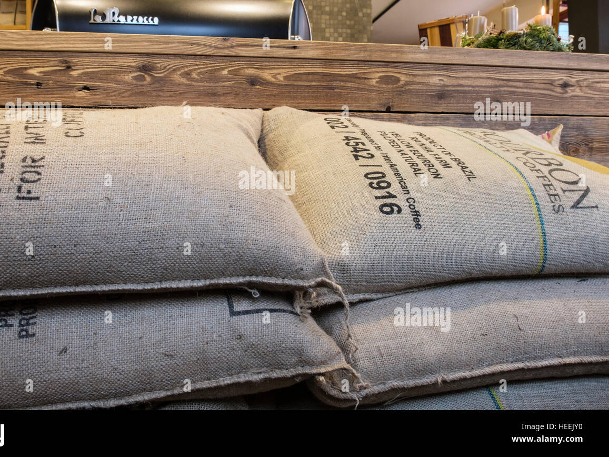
- The green wreath — depth in m? Number only.
= 1.94
- Longest visible extent of the la marzocco logo in m? Number only.
= 0.20
- distance from camera to the la marzocco logo in m? Number only.
= 1.71
